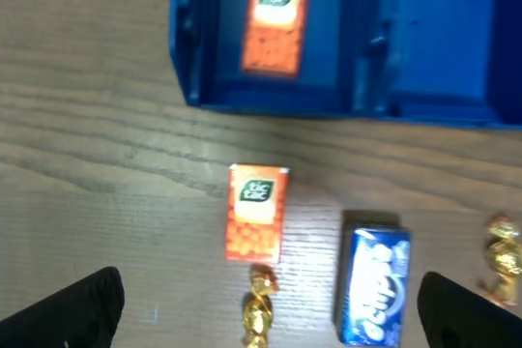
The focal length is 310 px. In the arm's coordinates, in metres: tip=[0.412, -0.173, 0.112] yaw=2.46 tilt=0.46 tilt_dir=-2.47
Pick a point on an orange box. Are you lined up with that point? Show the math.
Orange box: at (258, 182)
Where the gripper would land: (257, 226)
Error right in the picture ~ 0.001 m
Error up in the picture ~ 0.029 m
Picture right, in the arm's axes = (cos(yaw), sin(yaw)) = (cos(2.46), sin(2.46)) = (-0.777, 0.630)
Picture up, in the arm's axes = (-sin(yaw), cos(yaw)) = (-0.630, -0.777)
Move = error right * picture right + error up * picture up = 0.001 * (-0.777, 0.630) + 0.029 * (-0.630, -0.777) = (-0.019, -0.022) m
Target = tip + move = (0.412, -0.173) + (-0.019, -0.022) = (0.393, -0.195) m
Distance to move = sqrt((-0.019)**2 + (-0.022)**2) = 0.029 m
Lined up (within 0.02 m)? 0.029 >= 0.02, so no
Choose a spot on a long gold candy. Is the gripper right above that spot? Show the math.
Long gold candy: at (258, 308)
Where the gripper would land: (257, 226)
Error right in the picture ~ 0.002 m
Error up in the picture ~ -0.056 m
Picture right, in the arm's axes = (cos(yaw), sin(yaw)) = (cos(2.46), sin(2.46)) = (-0.777, 0.630)
Picture up, in the arm's axes = (-sin(yaw), cos(yaw)) = (-0.630, -0.777)
Move = error right * picture right + error up * picture up = 0.002 * (-0.777, 0.630) + (-0.056) * (-0.630, -0.777) = (0.034, 0.045) m
Target = tip + move = (0.412, -0.173) + (0.034, 0.045) = (0.446, -0.128) m
Distance to move = sqrt(0.034**2 + 0.045**2) = 0.056 m
Lined up (within 0.02 m)? 0.056 >= 0.02, so no
